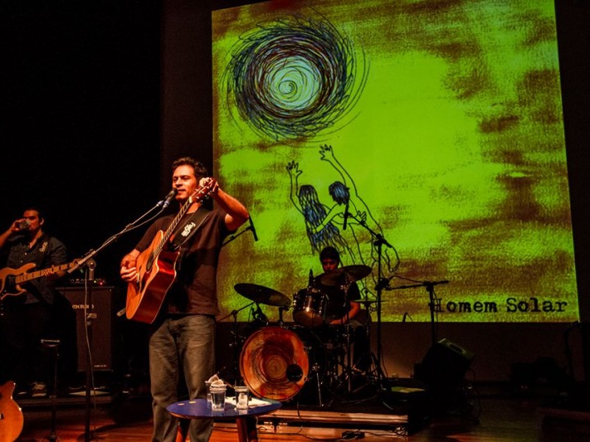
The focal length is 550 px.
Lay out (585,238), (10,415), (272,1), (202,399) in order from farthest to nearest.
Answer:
(272,1) → (585,238) → (10,415) → (202,399)

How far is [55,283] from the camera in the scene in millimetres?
5484

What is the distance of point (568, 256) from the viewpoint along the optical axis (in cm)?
543

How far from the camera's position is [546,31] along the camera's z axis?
5639 mm

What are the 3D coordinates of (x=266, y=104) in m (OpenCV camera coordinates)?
(-0.34, -1.39, 6.52)

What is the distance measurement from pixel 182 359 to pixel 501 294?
3780 mm

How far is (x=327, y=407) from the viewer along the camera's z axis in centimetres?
435

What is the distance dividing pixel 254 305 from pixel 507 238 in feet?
9.33

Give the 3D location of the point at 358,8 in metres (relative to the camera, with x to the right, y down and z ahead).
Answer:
(0.73, -2.43, 6.26)

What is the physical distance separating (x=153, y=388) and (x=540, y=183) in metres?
4.37

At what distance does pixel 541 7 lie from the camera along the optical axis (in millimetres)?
5666

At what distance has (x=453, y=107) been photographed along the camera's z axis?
5864mm

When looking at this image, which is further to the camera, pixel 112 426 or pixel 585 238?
pixel 585 238

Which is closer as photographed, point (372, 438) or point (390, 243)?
point (372, 438)

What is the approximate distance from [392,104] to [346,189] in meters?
1.07

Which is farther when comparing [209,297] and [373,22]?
[373,22]

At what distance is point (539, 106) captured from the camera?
18.4 ft

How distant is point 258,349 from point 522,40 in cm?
412

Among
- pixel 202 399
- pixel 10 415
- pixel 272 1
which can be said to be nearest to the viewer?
pixel 202 399

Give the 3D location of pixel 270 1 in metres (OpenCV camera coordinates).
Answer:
(-0.30, -2.67, 6.64)

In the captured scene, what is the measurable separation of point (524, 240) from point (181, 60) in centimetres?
456

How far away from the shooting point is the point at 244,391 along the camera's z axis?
268 cm

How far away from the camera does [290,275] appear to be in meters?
6.14
